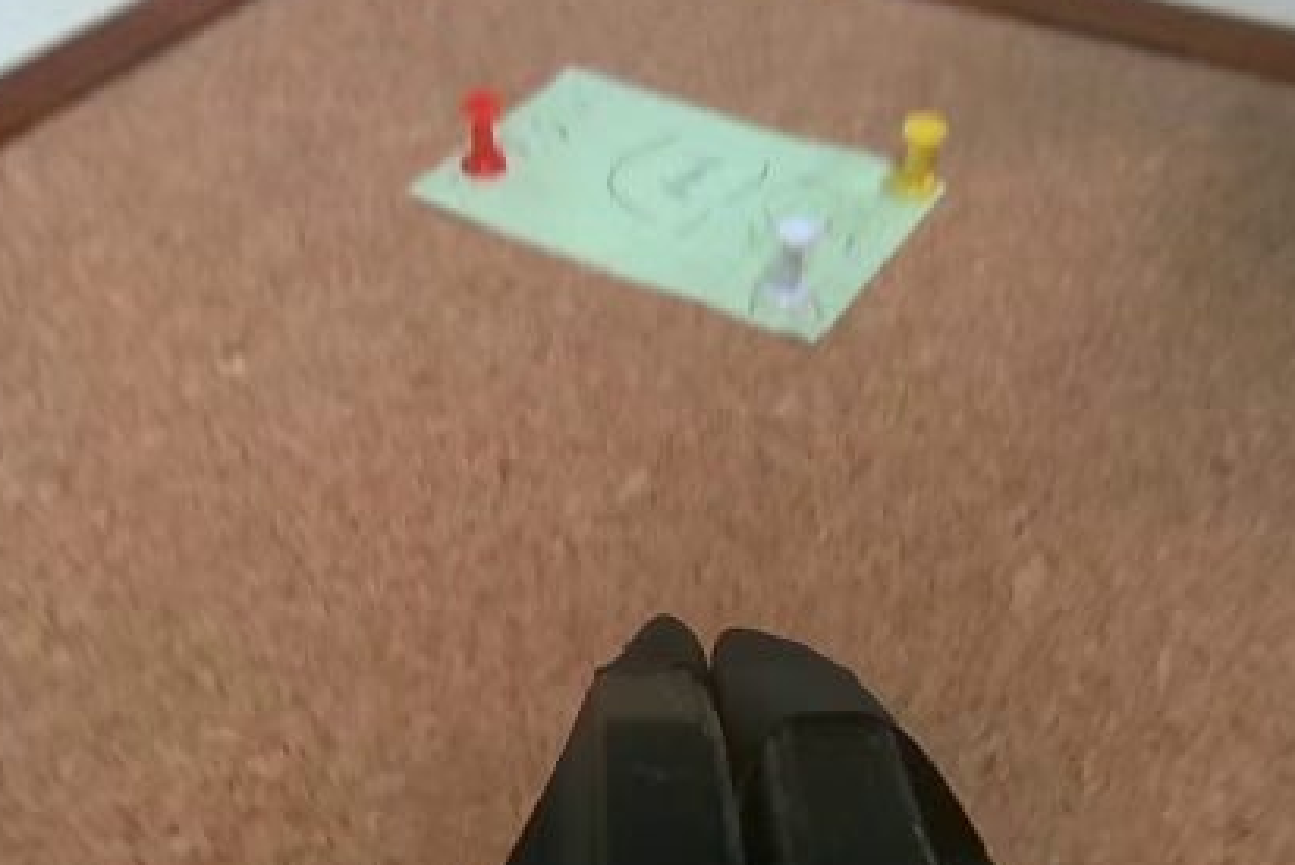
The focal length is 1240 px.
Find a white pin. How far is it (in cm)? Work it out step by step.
Pixel: (784, 284)
Edges: (781, 311), (795, 218)
Apparent span = √((795 - 781)² + (311 - 218)²) = 94 px
True span ≈ 1.3 cm
Depth = focal length × true span / apparent span = 1240 × 1.3 / 94 = 17.1 cm
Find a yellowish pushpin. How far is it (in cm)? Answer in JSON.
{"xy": [925, 127], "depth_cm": 20.1}
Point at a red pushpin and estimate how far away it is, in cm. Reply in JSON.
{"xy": [485, 158], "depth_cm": 20.6}
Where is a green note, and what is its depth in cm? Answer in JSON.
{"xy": [658, 190], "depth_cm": 20.2}
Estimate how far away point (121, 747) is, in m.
0.13
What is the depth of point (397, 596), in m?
0.14
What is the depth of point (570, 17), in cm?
24.5
